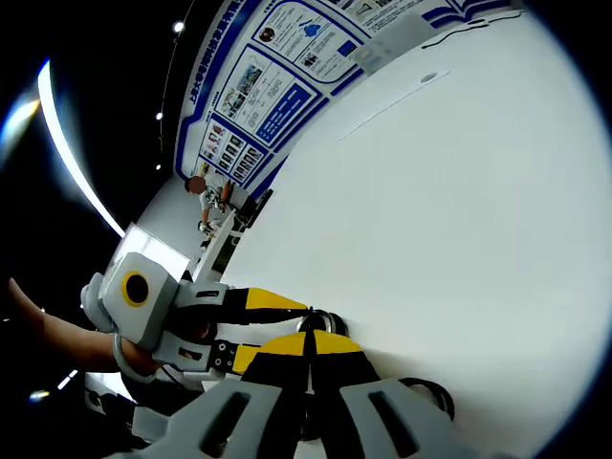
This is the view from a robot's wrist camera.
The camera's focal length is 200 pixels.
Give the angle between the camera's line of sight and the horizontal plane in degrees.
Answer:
~23°
